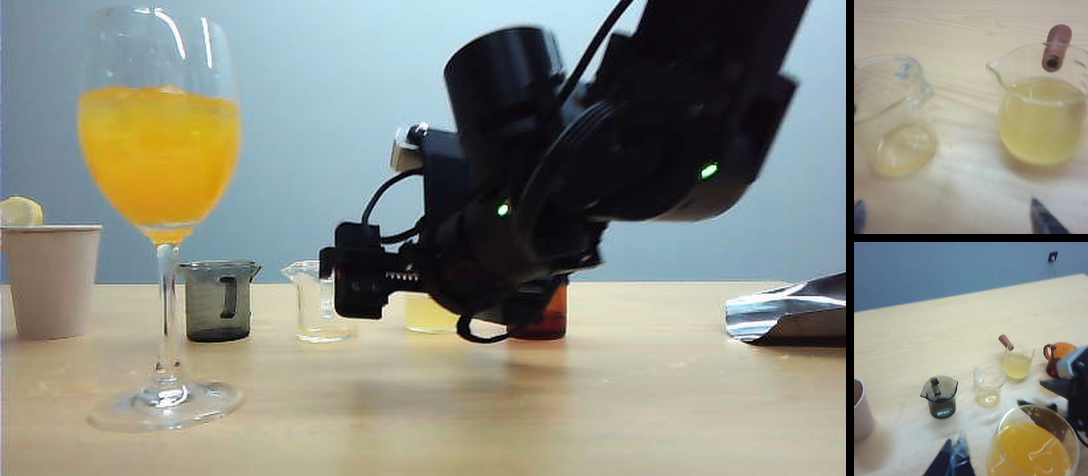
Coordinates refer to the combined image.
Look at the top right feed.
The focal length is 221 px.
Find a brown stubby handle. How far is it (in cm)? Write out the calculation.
Position in the image: (1056, 48)
Edges: (1043, 43), (1066, 51)
Size in pixels = √((1066 - 1043)² + (51 - 43)²) = 24 px
True size ≈ 1.8 cm
Depth = focal length · true size / size in pixels = 221 · 1.8 / 24 = 16.6 cm
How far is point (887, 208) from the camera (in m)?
0.137
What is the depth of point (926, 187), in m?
0.144
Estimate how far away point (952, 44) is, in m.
0.276
